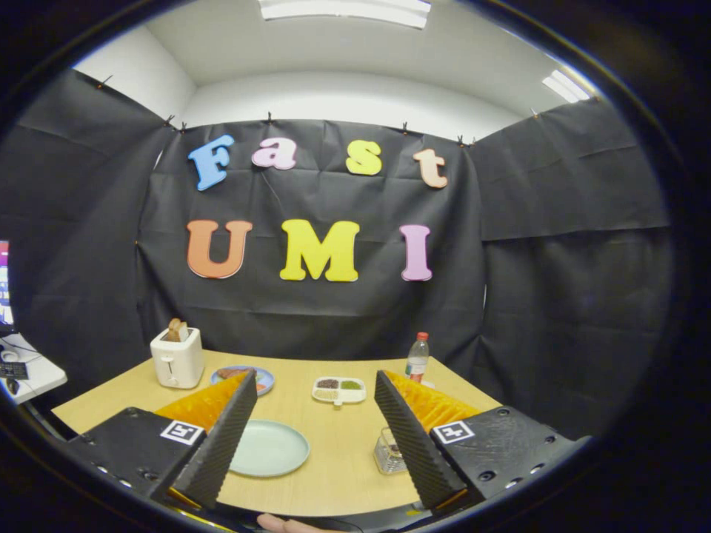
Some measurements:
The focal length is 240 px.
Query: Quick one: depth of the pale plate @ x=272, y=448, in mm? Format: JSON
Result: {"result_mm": 323}
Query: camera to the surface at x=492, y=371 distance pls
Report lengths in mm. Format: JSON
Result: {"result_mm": 973}
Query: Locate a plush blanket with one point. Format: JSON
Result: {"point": null}
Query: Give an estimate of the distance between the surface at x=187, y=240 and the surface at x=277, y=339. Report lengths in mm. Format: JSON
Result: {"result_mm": 695}
